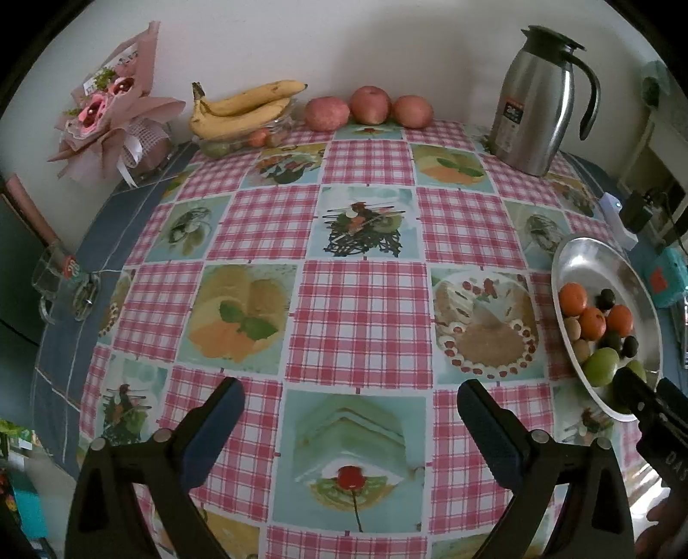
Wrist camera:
Need depth of the spot at pixel (448, 306) from the camera. Answer in millimetres.
Looks like 229 mm.
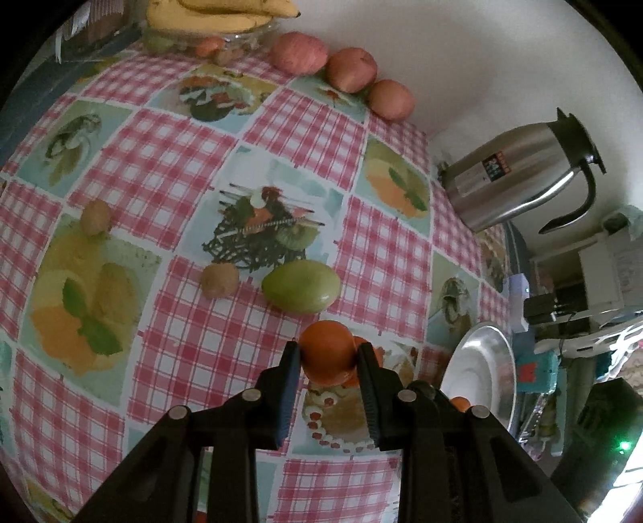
Need depth of the spot at pixel (297, 459) from the camera. Answer in millimetres.
Looks like 155 mm.
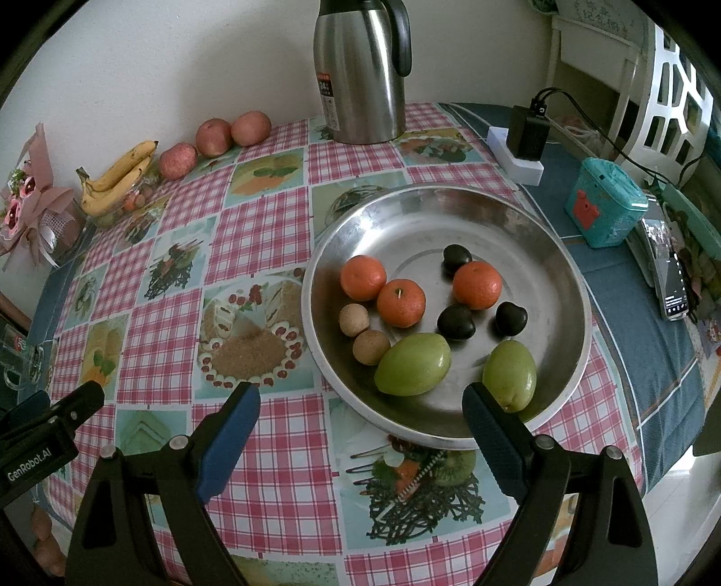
Need depth of the spot at pixel (435, 79) from the camera. Answer in millimetres.
Looks like 374 mm.
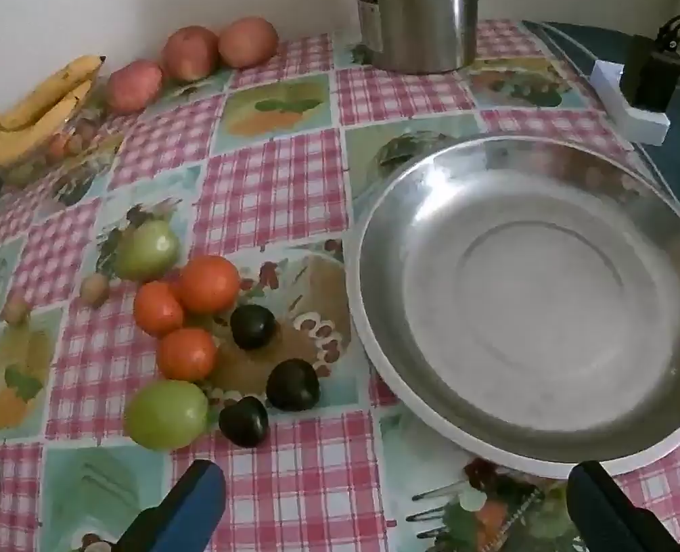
Need depth of the spot at pixel (639, 399) from the camera. Answer in millimetres.
Looks like 174 mm.
